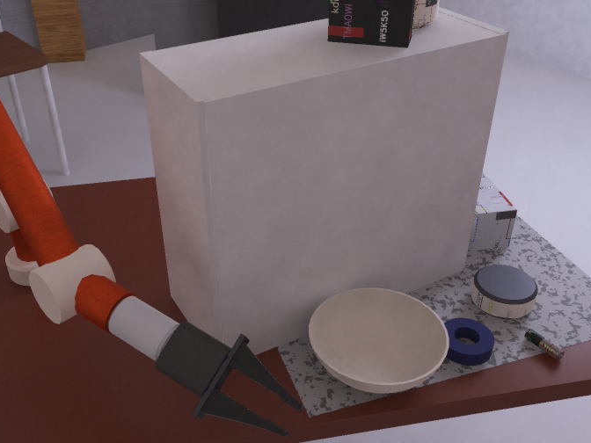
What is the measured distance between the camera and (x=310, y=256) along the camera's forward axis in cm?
79.7

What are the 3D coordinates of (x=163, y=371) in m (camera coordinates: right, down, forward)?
(-0.134, 0.152, 0.655)

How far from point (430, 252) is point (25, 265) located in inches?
22.95

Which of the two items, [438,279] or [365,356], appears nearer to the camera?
[365,356]

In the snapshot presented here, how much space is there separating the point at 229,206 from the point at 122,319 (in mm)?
163

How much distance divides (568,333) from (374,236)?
29.3 centimetres

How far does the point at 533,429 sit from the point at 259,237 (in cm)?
105.3

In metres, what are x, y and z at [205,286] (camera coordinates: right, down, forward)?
(-0.107, 0.076, 0.764)

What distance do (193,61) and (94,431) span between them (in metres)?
0.431

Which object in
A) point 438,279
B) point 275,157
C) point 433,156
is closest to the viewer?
point 275,157

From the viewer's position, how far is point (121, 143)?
8.730 feet

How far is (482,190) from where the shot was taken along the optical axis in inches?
41.09

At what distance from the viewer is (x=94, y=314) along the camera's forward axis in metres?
0.677

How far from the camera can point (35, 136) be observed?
271.3 centimetres

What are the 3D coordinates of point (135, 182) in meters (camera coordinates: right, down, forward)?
(-0.297, -0.073, 1.199)

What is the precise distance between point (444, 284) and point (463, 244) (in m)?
0.064

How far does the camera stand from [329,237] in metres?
0.798

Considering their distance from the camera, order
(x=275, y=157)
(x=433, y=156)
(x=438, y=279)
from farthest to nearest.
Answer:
(x=438, y=279), (x=433, y=156), (x=275, y=157)

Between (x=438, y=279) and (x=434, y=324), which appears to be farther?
(x=438, y=279)

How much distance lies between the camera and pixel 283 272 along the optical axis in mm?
787

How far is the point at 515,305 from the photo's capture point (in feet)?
2.877

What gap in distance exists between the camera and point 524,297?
2.890 feet
